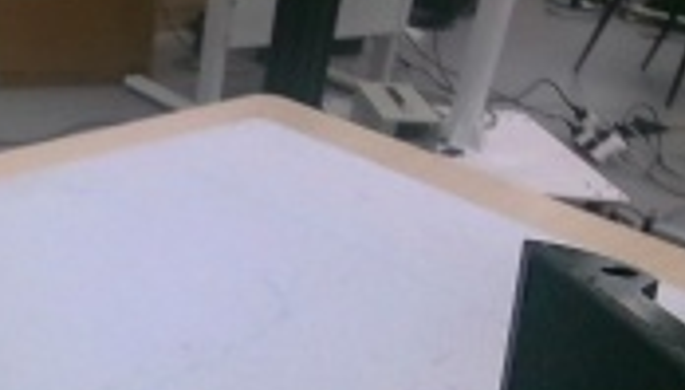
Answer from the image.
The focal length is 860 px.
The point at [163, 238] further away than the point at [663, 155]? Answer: No
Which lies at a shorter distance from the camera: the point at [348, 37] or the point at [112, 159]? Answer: The point at [112, 159]
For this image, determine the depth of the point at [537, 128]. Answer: Roughly 269.6 cm
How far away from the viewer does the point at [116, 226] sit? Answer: Roughly 45.7 cm
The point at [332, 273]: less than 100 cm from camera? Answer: Yes
